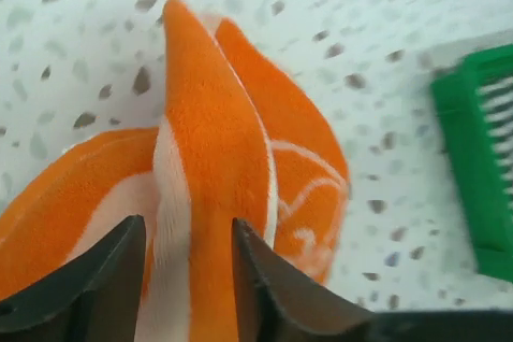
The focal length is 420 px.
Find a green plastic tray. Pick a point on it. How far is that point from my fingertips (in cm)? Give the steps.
Where the fingertips would meet: at (186, 225), depth ≈ 14.8 cm
Green plastic tray: at (485, 101), depth ≈ 43.0 cm
Ahead = object depth - fingertip depth = 43.0 - 14.8 = 28.2 cm
Right of the fingertips ≈ 29.5 cm
Down from the fingertips ≈ -8.1 cm
Straight-line distance = sqrt(ahead^2 + right^2 + down^2) = sqrt(28.2^2 + 29.5^2 + (-8.1)^2) = 41.6 cm
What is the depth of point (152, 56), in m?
0.363
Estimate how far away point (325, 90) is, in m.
0.414
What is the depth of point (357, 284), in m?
0.406
